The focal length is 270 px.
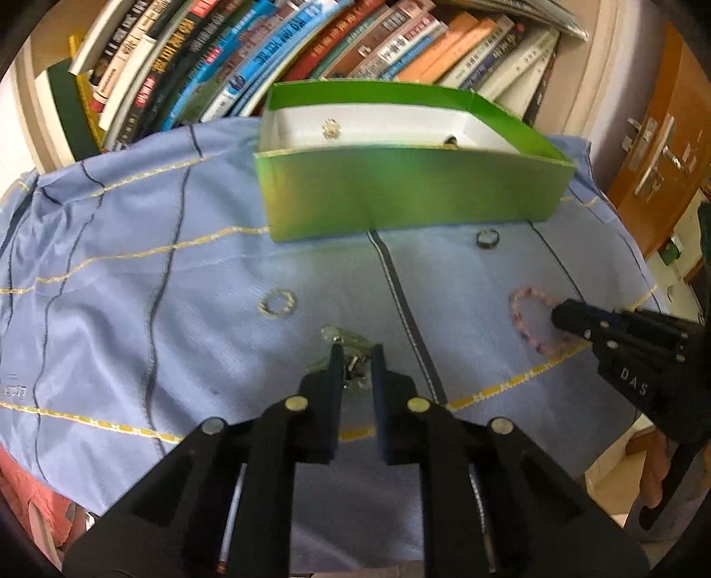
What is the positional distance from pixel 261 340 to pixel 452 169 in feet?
0.537

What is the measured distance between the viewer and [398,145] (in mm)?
147

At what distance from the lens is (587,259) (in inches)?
8.23

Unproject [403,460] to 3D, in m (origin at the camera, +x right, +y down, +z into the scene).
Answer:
(0.014, 0.050, 0.064)

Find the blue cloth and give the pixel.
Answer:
(111, 274)

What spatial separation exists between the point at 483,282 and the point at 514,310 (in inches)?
1.25

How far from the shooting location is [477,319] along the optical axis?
0.544ft

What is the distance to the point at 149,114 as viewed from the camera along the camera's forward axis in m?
0.213

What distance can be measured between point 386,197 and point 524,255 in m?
0.133

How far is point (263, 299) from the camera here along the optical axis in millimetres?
165

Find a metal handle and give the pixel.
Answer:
[673, 158]

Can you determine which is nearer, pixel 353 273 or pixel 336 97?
pixel 353 273

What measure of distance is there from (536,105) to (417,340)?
460mm

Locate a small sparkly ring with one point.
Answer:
(277, 303)

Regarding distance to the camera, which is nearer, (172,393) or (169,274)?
(172,393)

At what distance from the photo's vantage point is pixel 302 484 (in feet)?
0.345

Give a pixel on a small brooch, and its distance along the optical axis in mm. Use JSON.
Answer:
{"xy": [331, 129], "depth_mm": 291}

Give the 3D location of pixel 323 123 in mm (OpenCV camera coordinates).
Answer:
(-40, -200, 299)

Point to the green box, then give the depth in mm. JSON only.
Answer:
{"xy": [400, 191], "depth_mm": 176}

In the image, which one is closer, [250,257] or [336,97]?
[250,257]

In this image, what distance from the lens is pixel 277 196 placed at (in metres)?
0.158

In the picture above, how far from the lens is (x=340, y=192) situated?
0.549 feet
